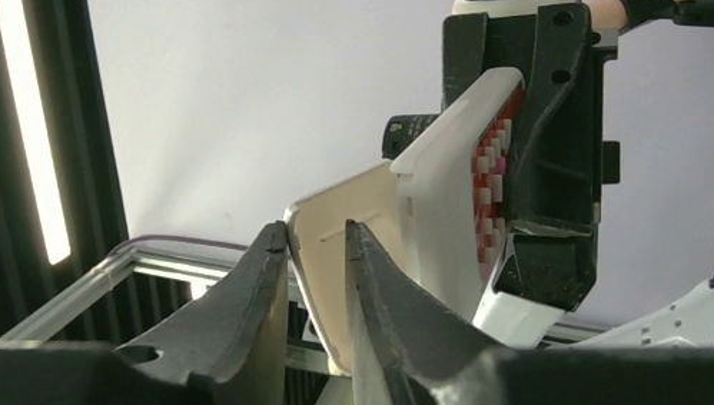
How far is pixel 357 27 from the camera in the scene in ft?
2.459

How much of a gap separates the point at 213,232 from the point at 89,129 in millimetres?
1756

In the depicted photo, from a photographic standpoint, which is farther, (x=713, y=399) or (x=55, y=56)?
(x=55, y=56)

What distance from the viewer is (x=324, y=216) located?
0.152 m

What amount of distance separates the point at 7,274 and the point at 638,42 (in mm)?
2151

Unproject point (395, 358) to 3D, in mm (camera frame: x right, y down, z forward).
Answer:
(4, 18, 71)

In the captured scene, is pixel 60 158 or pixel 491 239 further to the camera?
pixel 60 158

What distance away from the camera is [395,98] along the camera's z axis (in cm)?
77.3

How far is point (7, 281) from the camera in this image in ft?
6.979

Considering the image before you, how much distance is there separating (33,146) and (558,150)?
87.70 inches

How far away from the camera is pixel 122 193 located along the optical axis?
983 mm

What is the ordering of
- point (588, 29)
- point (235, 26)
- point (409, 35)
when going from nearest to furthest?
point (588, 29), point (409, 35), point (235, 26)

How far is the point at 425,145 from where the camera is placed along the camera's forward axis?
162mm

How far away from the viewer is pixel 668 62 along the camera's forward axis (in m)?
0.663

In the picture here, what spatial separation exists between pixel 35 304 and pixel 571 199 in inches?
94.99

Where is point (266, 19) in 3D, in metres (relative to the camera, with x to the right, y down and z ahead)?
(-0.117, -0.237, 0.780)

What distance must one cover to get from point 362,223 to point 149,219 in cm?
91.0

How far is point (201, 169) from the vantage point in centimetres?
91.3

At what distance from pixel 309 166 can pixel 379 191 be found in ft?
2.296

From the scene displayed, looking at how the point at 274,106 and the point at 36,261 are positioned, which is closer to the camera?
the point at 274,106

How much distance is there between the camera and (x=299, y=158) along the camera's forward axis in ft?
2.791

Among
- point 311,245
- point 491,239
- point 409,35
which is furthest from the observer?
point 409,35

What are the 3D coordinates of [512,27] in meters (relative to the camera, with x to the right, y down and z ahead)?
(0.072, -0.081, 0.285)
